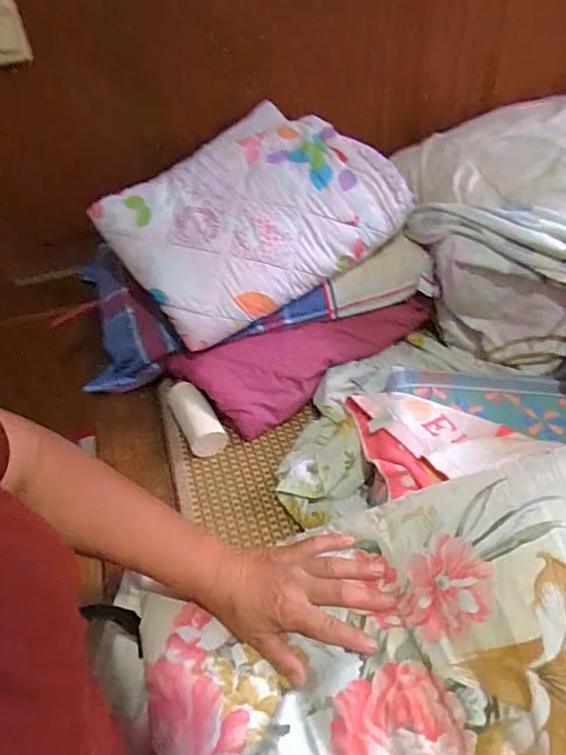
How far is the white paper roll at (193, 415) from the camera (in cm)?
82.7
